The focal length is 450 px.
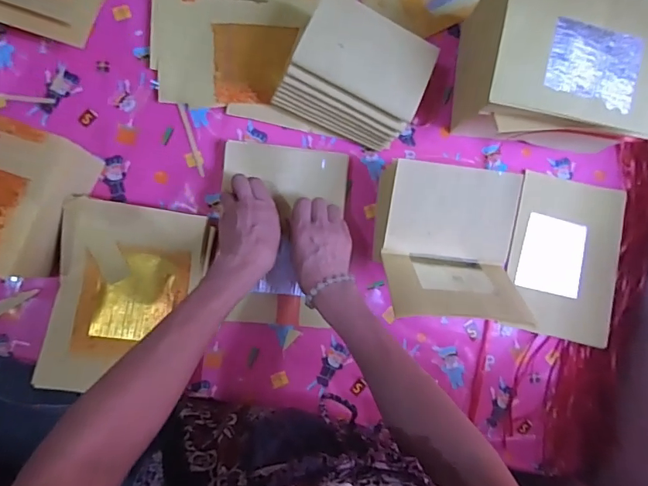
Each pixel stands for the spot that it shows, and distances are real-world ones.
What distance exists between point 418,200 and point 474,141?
0.571 feet

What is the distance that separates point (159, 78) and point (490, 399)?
2.054 feet

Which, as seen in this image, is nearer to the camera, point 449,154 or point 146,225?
point 146,225

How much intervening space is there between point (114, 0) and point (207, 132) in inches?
8.09

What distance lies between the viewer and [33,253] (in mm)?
522

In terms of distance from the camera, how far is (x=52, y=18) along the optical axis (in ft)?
1.77

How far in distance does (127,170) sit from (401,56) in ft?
1.25

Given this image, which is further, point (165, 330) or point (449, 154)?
point (449, 154)

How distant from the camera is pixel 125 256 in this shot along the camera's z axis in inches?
22.31

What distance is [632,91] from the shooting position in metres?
0.49

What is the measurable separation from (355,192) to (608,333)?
0.41 meters

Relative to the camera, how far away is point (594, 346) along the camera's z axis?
63.6cm

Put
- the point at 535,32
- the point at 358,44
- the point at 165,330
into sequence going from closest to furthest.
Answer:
1. the point at 165,330
2. the point at 535,32
3. the point at 358,44

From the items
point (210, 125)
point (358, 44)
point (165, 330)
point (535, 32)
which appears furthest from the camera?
point (210, 125)

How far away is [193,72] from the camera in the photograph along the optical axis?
0.60 m

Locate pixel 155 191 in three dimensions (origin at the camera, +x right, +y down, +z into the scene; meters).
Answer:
(-0.221, -0.070, 0.607)

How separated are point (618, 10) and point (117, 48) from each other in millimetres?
619

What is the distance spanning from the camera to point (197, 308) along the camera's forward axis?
446mm

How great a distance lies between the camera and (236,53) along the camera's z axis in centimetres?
59.9

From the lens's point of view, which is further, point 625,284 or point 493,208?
point 625,284

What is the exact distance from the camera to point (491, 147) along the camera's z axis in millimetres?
641

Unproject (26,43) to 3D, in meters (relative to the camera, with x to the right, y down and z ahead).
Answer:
(-0.377, -0.256, 0.582)

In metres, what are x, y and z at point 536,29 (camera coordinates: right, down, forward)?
(0.233, -0.234, 0.472)
